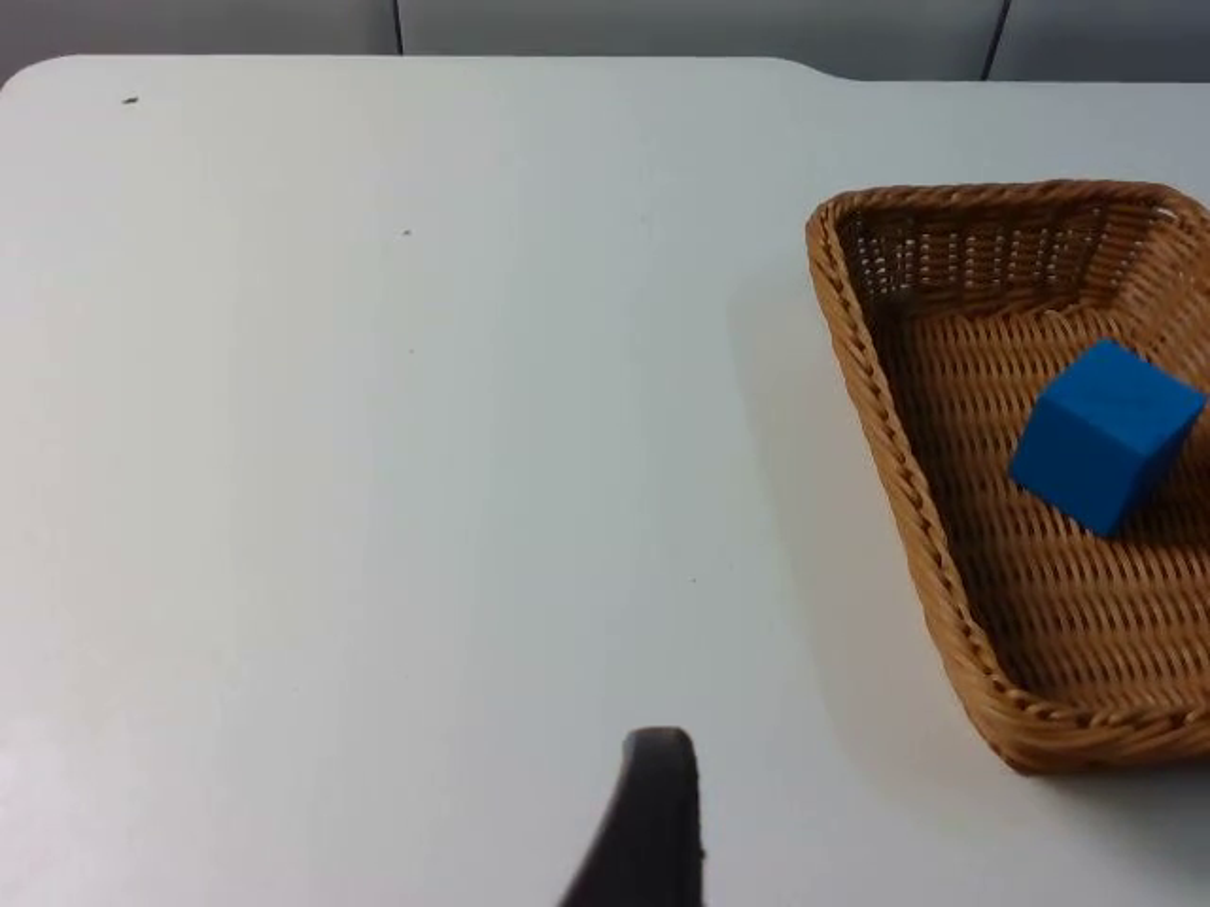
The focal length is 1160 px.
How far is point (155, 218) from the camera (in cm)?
64.3
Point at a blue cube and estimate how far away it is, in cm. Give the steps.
Pixel: (1106, 435)
Edges: (1057, 508), (1147, 361)
Size in the image = √((1147 - 1057)² + (508 - 361)²) = 172 px
True size ≈ 7.1 cm
Distance from the camera = focal length · true size / size in the image = 1160 · 7.1 / 172 = 47.9 cm
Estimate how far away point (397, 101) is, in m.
0.731
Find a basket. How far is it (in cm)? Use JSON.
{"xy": [889, 405], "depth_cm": 47.3}
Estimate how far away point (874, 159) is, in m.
0.702
